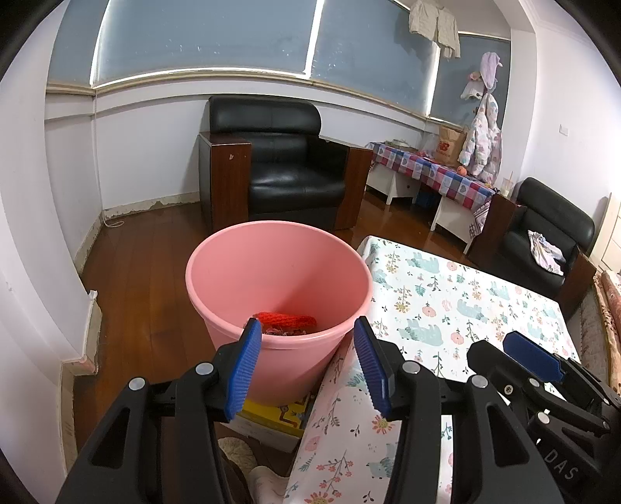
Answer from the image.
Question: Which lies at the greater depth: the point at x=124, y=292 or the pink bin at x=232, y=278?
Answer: The point at x=124, y=292

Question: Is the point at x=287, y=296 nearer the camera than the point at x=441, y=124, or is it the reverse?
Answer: The point at x=287, y=296

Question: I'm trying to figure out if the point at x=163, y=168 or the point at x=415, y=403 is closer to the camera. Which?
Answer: The point at x=415, y=403

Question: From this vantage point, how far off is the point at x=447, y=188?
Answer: 60.1 inches

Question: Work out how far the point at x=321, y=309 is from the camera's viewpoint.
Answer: 15.7 inches

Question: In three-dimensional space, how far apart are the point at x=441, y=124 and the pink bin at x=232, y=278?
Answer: 109.2 inches

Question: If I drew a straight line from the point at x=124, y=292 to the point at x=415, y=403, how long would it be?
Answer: 45.1 inches

